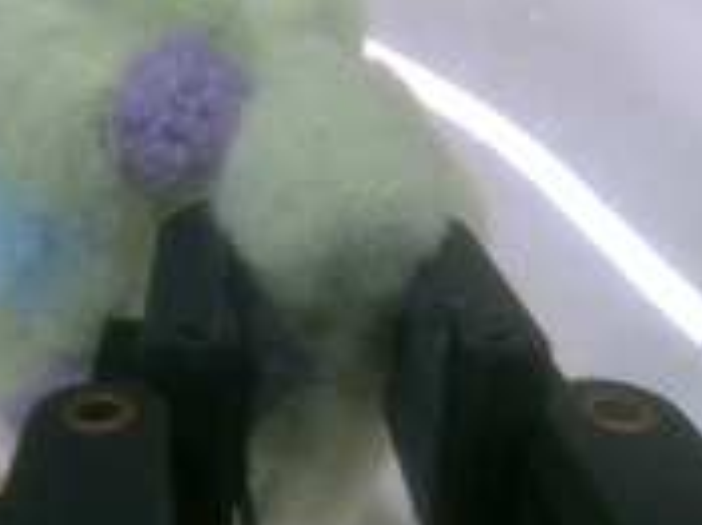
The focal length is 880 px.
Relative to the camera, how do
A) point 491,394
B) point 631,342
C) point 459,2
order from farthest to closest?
1. point 459,2
2. point 631,342
3. point 491,394

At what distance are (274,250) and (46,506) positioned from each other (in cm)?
3.6

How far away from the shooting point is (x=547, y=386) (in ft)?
0.249

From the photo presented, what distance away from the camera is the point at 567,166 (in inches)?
7.73

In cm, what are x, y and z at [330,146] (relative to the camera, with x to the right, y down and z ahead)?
(-0.2, -1.1, 8.5)

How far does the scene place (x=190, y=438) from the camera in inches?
2.81

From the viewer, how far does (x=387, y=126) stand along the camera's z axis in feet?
0.294

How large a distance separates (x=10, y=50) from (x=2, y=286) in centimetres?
2.6

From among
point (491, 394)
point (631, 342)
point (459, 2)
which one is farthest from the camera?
point (459, 2)

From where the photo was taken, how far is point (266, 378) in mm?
89

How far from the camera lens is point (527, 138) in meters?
0.200

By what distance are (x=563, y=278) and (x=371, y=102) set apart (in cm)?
11.0

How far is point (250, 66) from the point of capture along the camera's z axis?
0.092 meters

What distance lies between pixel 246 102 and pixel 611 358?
118mm

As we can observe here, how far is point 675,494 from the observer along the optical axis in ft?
0.209

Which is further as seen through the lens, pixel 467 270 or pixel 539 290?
pixel 539 290

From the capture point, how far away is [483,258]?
89 millimetres

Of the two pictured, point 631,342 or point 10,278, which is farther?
point 631,342

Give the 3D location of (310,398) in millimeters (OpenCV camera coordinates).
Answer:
(-4, 14, 91)

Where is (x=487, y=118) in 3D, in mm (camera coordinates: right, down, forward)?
(30, -33, 204)

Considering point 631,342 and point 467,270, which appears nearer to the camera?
point 467,270

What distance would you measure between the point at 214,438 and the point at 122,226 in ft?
0.100
